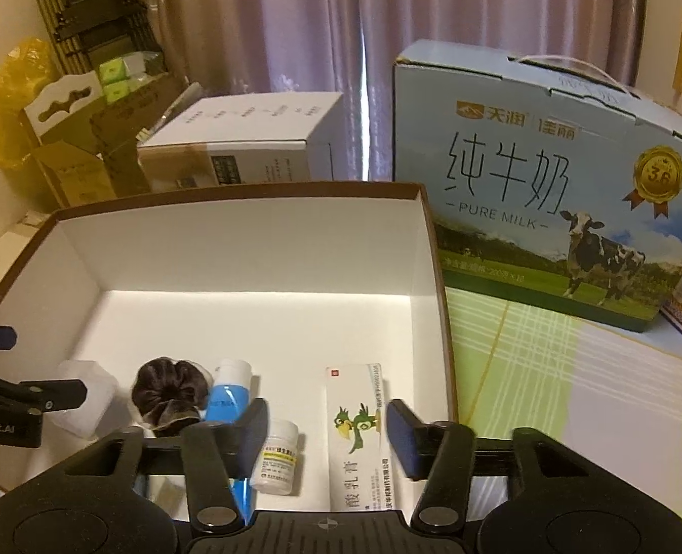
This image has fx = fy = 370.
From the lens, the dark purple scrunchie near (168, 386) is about 24.3 cm away.
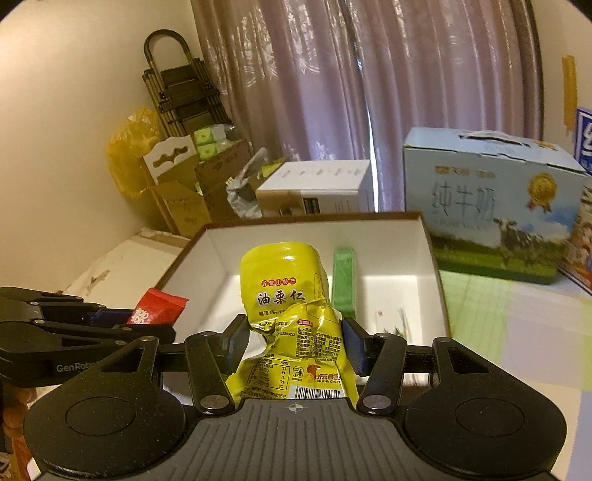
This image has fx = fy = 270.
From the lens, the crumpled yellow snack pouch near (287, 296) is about 13.3 cm away.
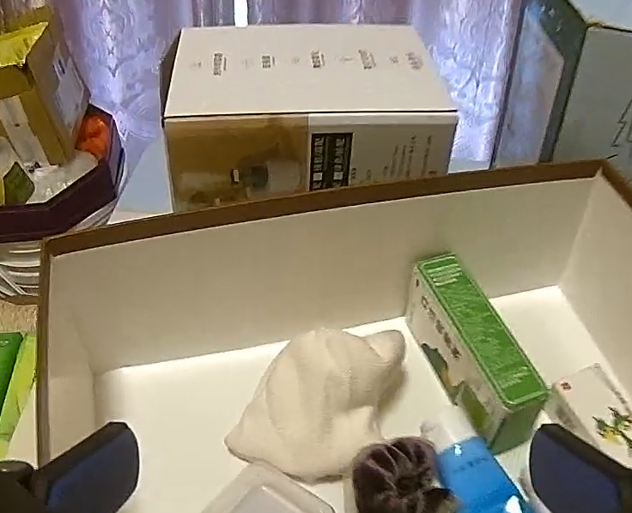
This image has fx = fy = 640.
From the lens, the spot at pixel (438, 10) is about 130.3 cm away.
